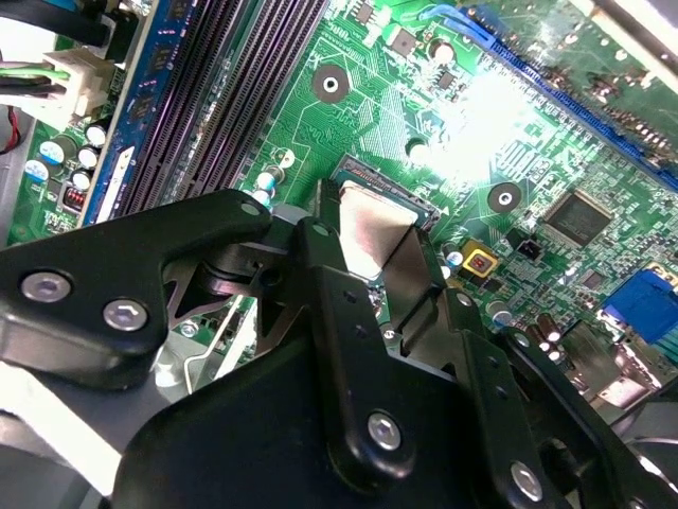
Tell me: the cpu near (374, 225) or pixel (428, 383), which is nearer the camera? Pixel (428, 383).
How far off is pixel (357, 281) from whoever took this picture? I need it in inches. 3.8 in.
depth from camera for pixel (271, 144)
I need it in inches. 5.8 in.
